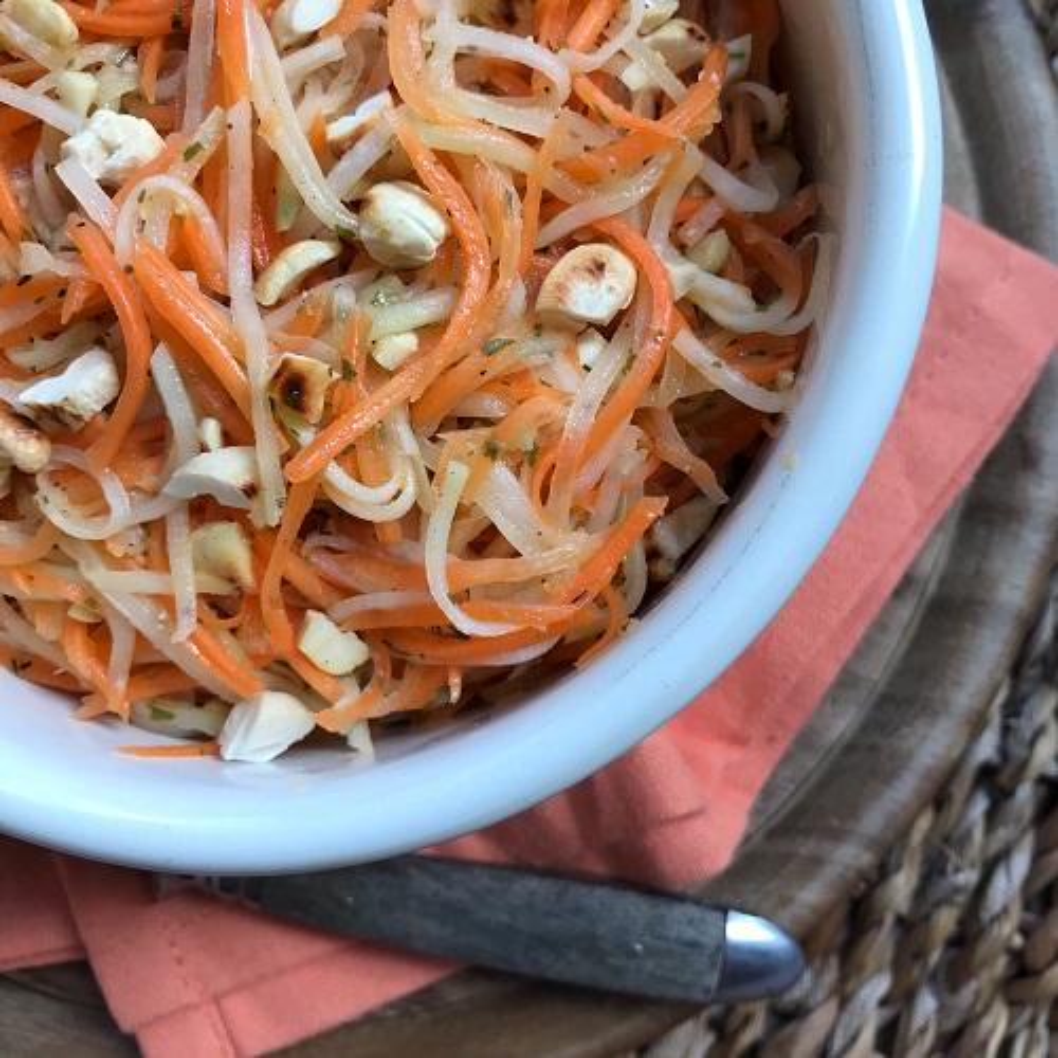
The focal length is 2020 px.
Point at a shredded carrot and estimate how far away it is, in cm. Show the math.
Position in the image: (130, 331)
Endpoints: (96, 227), (113, 458)
Apparent size = √((113 − 96)² + (458 − 227)²) = 232 px
Physical size ≈ 3.1 cm
Distance = focal length × physical size ÷ apparent size = 2020 × 3.1 ÷ 232 = 27.0 cm
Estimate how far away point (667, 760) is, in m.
0.33
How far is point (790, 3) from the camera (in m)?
0.28
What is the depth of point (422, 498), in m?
0.28
